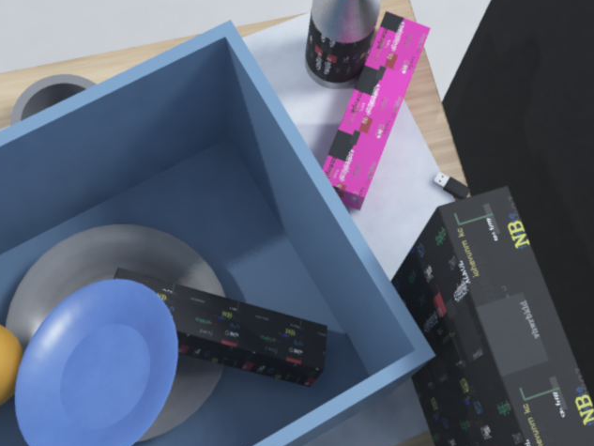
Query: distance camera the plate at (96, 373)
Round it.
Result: Around 33 inches.
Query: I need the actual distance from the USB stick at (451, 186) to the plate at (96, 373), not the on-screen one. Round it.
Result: Around 15 inches.
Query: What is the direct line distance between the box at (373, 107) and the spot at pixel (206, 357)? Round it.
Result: Around 11 inches.
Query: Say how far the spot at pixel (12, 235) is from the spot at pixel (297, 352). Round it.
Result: Around 11 inches.
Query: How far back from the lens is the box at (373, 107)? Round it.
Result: Around 38 inches.
